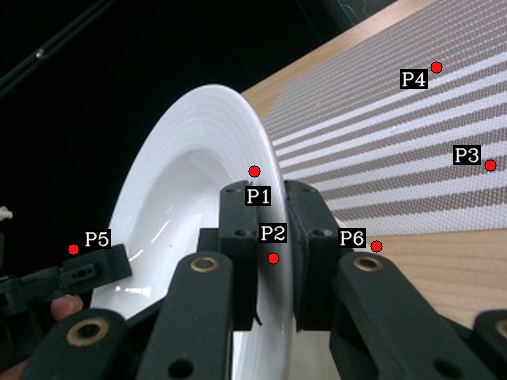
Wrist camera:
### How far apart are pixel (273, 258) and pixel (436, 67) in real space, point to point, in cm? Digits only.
27.5

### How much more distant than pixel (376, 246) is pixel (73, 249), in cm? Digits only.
91.5

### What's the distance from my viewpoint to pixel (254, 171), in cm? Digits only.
10.7

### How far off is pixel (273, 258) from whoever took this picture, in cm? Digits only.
8.5

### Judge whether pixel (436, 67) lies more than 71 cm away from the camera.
no

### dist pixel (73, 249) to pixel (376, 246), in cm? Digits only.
115.0

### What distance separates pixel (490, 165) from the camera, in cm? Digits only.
19.3

